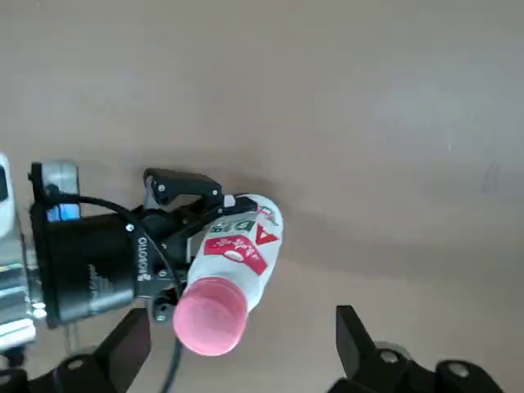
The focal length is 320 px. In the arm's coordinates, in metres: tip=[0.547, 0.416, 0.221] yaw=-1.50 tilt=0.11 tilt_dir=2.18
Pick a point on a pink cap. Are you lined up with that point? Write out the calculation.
Pink cap: at (210, 318)
Spot straight below the gripper: (261, 257)
Error right in the image ~ -0.023 m
Error up in the image ~ -0.014 m
Image right, in the arm's axes = (cos(yaw), sin(yaw)) = (cos(-1.50), sin(-1.50)) = (0.071, -0.997)
Image up, in the arm's axes = (-sin(yaw), cos(yaw)) = (0.997, 0.071)
Move = error right * image right + error up * image up = -0.023 * (0.071, -0.997) + (-0.014) * (0.997, 0.071) = (-0.016, 0.022) m
Target = tip + move = (0.547, 0.416) + (-0.016, 0.022) = (0.531, 0.438) m
Length of the move = sqrt((-0.016)**2 + 0.022**2) = 0.027 m
Lined up (within 0.02 m)? 0.027 >= 0.02, so no
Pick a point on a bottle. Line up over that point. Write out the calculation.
Bottle: at (232, 268)
Spot straight below the gripper: (261, 257)
Error right in the image ~ -0.016 m
Error up in the image ~ 0.002 m
Image right, in the arm's axes = (cos(yaw), sin(yaw)) = (cos(-1.50), sin(-1.50)) = (0.071, -0.997)
Image up, in the arm's axes = (-sin(yaw), cos(yaw)) = (0.997, 0.071)
Move = error right * image right + error up * image up = -0.016 * (0.071, -0.997) + 0.002 * (0.997, 0.071) = (0.001, 0.016) m
Target = tip + move = (0.547, 0.416) + (0.001, 0.016) = (0.548, 0.432) m
Length of the move = sqrt(0.001**2 + 0.016**2) = 0.016 m
Lined up to begin with (within 0.02 m)? 0.016 < 0.02, so yes
